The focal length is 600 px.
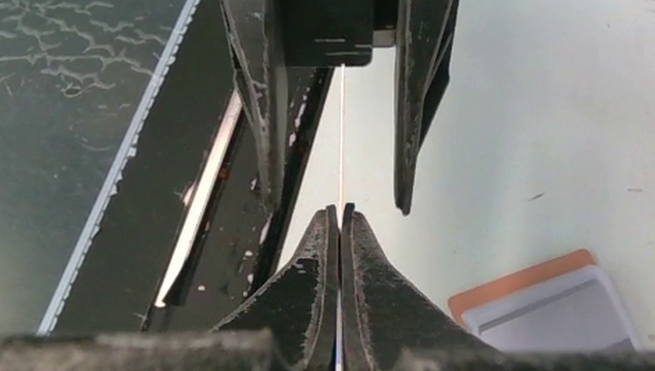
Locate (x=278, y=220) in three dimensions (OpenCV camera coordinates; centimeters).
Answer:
(-3.4, 2.4, 43.0)

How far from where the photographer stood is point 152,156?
453mm

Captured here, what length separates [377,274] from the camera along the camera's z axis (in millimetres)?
104

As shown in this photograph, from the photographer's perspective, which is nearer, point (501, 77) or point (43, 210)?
point (43, 210)

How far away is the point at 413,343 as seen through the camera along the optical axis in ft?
0.249

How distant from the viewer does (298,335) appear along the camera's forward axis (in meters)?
0.078

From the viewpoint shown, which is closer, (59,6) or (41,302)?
(41,302)

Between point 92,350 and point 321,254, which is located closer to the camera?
point 92,350

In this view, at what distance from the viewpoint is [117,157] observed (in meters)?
0.455

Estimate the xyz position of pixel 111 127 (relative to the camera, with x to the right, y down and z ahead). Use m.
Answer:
(-0.167, -0.046, 0.468)

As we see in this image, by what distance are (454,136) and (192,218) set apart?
20.2 cm

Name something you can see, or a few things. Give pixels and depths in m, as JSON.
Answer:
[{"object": "card holder", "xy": [555, 310], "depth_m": 0.373}]

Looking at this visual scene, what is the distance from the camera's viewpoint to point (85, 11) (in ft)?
1.715

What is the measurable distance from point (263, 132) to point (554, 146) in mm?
302

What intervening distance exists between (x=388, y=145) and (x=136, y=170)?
0.618 ft

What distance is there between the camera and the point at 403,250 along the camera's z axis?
415 millimetres

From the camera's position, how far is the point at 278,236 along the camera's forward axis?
0.425 m

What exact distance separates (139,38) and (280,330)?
0.473 meters
